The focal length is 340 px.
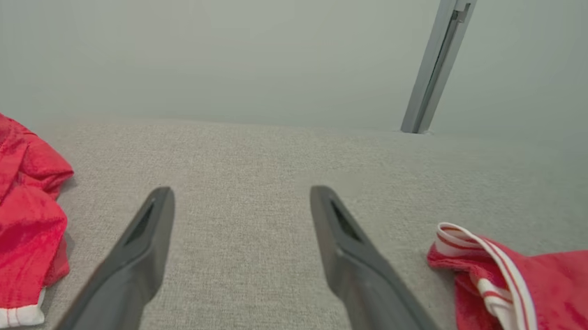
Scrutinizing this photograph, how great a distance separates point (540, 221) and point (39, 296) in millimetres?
379

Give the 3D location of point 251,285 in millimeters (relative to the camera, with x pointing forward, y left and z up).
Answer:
(216, 27, -77)

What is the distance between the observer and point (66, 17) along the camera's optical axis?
1.982 feet

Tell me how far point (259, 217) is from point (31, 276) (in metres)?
0.158

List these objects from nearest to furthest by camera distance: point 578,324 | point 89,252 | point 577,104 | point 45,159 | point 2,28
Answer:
1. point 578,324
2. point 89,252
3. point 45,159
4. point 2,28
5. point 577,104

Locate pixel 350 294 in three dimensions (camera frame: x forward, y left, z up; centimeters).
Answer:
(7.8, -1.3, -2.9)

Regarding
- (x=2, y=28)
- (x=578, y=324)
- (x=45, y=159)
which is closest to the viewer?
(x=578, y=324)

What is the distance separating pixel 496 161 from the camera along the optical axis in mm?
414

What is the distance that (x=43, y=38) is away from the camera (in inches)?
24.29

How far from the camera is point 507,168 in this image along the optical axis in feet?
1.310

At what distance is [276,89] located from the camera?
2.360ft

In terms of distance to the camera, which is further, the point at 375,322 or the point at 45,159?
the point at 45,159

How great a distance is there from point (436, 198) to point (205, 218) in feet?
0.672

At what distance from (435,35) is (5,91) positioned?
0.894 m

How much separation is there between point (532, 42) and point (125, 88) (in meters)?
0.820

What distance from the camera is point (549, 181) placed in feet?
1.255

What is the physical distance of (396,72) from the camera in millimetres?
725

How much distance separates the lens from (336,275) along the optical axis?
8.3 centimetres

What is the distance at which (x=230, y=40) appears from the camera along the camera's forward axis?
0.659 metres

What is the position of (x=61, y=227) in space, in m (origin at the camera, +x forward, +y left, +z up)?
(0.208, 0.154, -0.041)

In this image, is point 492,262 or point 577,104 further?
point 577,104

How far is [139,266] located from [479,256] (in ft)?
0.695

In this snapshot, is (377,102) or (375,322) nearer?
(375,322)
